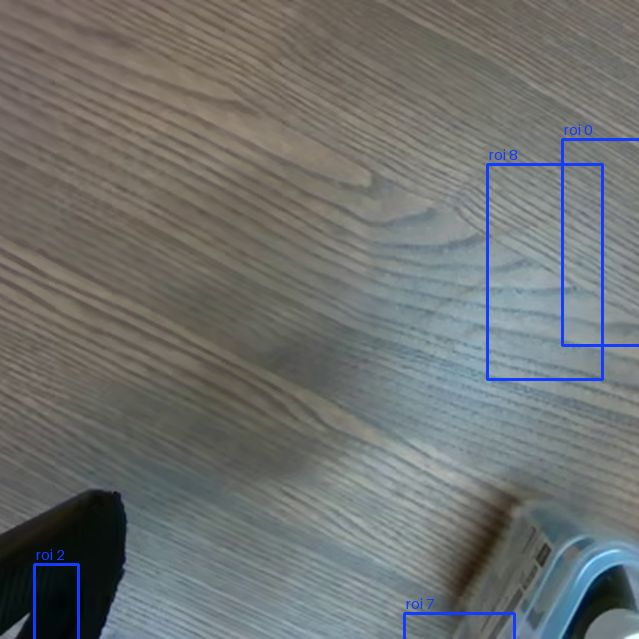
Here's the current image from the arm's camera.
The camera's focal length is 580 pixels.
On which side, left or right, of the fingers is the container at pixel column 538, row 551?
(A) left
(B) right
B

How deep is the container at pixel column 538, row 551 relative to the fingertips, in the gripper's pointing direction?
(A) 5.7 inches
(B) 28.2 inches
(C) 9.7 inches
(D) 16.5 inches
A

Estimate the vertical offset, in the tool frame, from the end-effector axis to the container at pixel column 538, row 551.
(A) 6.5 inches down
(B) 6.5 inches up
A

